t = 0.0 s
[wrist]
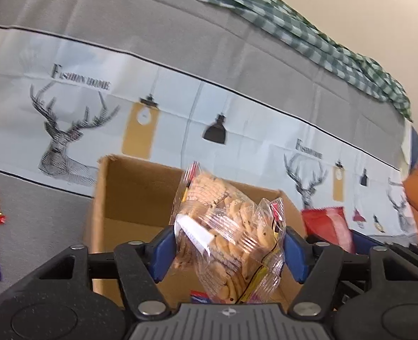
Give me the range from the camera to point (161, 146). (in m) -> 0.544
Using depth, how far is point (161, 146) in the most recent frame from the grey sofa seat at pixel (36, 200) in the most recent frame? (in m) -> 0.283
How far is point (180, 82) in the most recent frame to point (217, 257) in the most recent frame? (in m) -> 0.469
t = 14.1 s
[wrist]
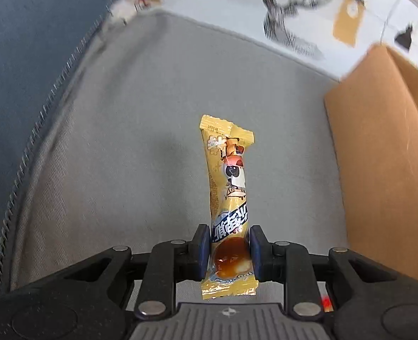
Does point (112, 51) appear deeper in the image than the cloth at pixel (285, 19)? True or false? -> false
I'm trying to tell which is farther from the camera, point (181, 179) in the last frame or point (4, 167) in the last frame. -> point (181, 179) in the last frame
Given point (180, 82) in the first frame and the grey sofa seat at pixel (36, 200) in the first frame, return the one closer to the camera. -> grey sofa seat at pixel (36, 200) in the first frame
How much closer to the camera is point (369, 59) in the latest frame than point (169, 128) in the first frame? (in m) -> 0.276
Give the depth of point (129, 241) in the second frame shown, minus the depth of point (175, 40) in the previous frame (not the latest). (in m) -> -0.314
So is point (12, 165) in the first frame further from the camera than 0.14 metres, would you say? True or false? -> true
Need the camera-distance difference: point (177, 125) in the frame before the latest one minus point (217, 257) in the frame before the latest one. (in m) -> 0.426
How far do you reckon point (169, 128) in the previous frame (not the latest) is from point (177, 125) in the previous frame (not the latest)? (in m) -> 0.018
